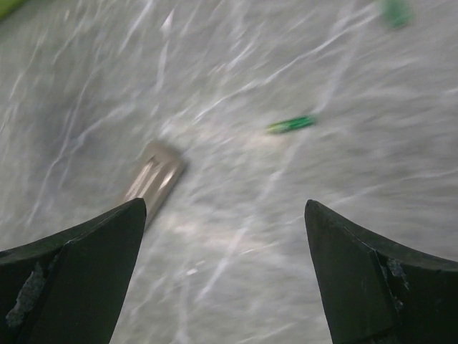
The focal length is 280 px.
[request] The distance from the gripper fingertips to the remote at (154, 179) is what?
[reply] The remote at (154, 179) is 8.2 in away.
